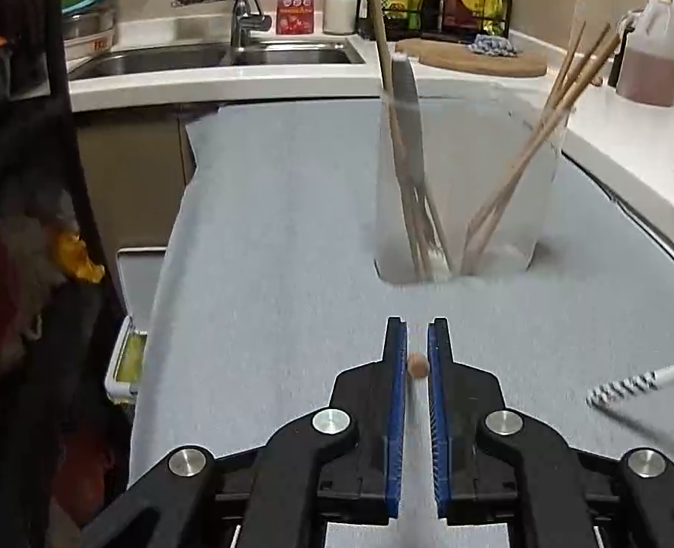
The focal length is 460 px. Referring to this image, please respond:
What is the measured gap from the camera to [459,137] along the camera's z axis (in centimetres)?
31.0

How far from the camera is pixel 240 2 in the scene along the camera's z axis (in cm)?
100.8

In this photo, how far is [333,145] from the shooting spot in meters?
0.617

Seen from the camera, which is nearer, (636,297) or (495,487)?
(495,487)

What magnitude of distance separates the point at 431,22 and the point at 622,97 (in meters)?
0.585

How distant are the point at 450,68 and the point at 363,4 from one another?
47.5 centimetres

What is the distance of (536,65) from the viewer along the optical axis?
0.859m

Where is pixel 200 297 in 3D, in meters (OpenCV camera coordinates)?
(-0.112, 0.021, 0.368)

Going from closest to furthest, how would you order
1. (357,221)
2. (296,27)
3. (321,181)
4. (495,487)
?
(495,487) → (357,221) → (321,181) → (296,27)

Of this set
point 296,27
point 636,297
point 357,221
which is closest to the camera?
point 636,297

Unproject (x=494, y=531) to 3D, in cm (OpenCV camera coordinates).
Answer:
(7.7, 14.1, 21.0)

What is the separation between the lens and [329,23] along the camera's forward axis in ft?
3.762

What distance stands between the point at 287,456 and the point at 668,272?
0.454 m

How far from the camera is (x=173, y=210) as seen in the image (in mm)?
872

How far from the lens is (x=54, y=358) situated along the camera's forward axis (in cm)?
71.3

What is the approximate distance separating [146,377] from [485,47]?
0.960 metres

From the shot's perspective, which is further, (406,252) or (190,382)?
(406,252)

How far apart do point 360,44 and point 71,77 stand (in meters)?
0.720

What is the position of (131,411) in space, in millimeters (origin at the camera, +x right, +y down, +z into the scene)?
(-428, 288, 858)

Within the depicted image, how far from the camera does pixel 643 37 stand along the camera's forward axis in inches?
26.95

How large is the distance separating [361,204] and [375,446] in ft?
1.389

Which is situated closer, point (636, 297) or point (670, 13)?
point (636, 297)

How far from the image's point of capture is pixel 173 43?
1139mm
